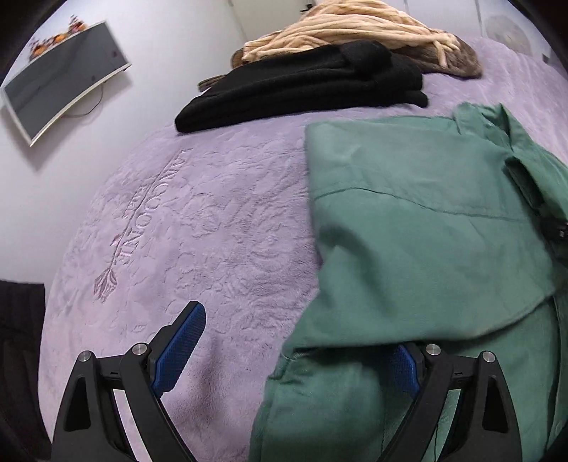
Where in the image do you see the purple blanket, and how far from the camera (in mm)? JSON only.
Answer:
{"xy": [199, 227], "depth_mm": 193}

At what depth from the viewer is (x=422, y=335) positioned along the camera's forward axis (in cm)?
7.8

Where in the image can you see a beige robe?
[355, 36]

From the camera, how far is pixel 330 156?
0.162 m

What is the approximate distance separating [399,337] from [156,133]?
1.763ft

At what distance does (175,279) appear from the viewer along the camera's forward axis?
0.169 m

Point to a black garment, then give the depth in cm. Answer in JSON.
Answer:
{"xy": [302, 89], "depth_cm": 25.8}

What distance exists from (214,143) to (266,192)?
0.159 m

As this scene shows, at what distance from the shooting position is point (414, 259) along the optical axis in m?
0.102

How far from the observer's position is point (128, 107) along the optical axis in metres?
0.815

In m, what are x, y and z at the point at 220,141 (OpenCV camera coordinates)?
(-0.093, -0.145, 0.283)

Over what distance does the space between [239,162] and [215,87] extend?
29.3cm

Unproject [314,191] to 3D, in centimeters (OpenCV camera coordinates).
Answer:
(2.0, -3.5, 14.7)

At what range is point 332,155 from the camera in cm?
16.2

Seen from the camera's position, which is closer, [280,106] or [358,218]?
[358,218]

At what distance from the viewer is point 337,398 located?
8.8 centimetres

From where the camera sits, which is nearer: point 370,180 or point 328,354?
point 328,354

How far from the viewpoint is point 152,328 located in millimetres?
148

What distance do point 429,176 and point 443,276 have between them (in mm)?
86

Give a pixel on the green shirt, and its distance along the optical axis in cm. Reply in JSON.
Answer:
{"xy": [426, 231], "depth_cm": 11.0}

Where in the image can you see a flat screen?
(60, 76)

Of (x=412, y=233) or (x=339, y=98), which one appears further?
(x=339, y=98)
